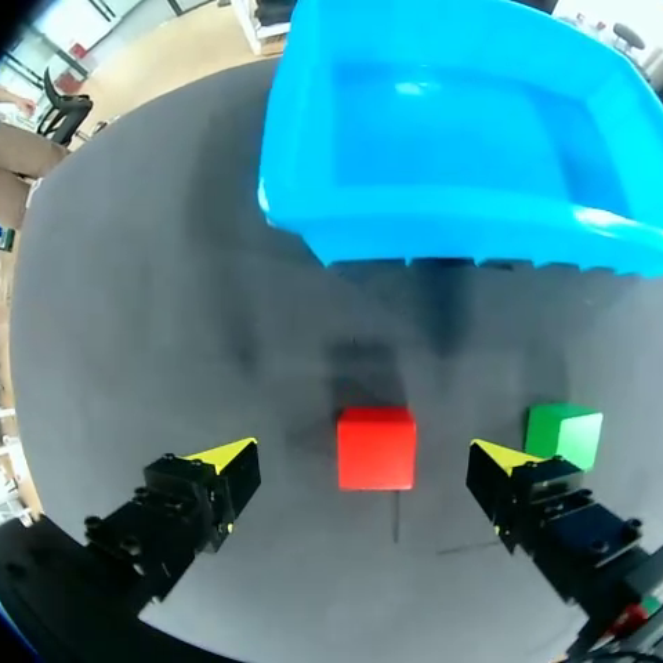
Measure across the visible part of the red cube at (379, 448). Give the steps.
Physical span ≈ 3.0 cm
Endpoints: (337, 448), (416, 448)
Span in pixels = 416 - 337 = 79 px
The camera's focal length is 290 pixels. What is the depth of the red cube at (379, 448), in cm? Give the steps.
Depth = focal length × physical span / span in pixels = 290 × 3.0 / 79 = 11.0 cm
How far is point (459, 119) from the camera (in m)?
0.126
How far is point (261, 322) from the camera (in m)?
0.135
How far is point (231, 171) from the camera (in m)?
0.137
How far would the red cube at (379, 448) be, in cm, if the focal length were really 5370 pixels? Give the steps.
Depth = focal length × physical span / span in pixels = 5370 × 3.0 / 79 = 203.9 cm
